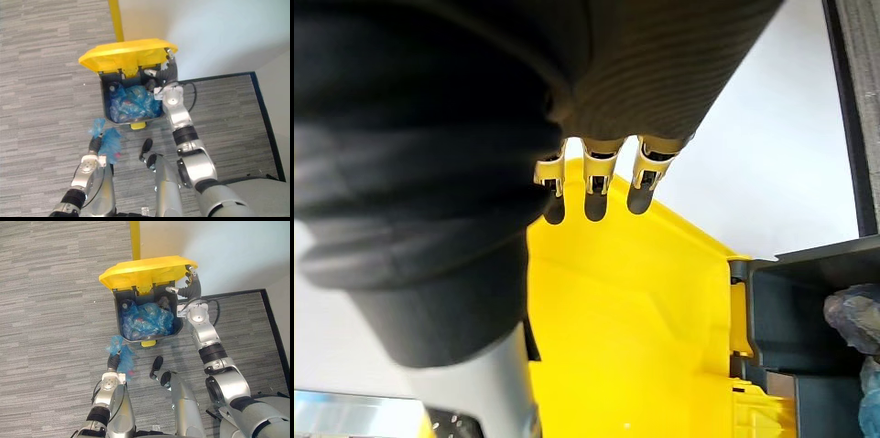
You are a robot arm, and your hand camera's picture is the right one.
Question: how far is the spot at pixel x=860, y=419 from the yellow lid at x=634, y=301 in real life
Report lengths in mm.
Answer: 239

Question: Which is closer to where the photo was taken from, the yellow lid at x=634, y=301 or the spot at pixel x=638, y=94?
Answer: spot at pixel x=638, y=94

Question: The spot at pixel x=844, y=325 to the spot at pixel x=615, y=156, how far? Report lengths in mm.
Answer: 312

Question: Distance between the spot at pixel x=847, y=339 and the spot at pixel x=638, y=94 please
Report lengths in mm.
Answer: 358

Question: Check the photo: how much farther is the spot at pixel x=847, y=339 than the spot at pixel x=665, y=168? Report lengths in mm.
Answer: 134

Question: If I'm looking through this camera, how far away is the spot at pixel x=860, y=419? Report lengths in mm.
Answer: 253

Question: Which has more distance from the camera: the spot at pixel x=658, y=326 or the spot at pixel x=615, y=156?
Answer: spot at pixel x=658, y=326

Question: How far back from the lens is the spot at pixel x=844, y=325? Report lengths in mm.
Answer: 272

